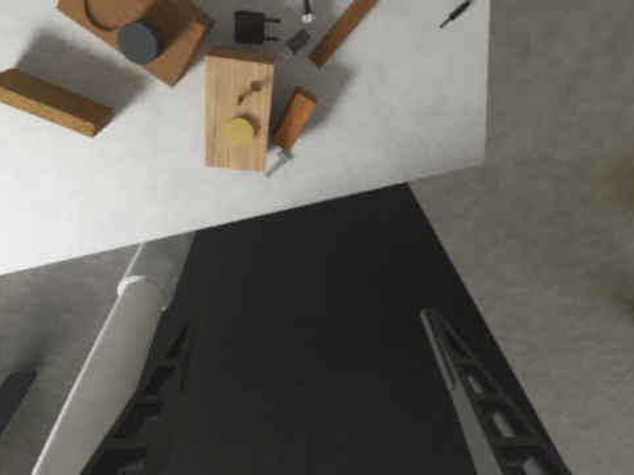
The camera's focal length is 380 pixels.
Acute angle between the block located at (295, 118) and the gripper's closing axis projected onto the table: 62 degrees
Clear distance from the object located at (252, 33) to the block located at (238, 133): 0.4 inches
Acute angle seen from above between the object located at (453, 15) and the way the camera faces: 55 degrees
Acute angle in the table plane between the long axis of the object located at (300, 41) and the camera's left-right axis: 38 degrees
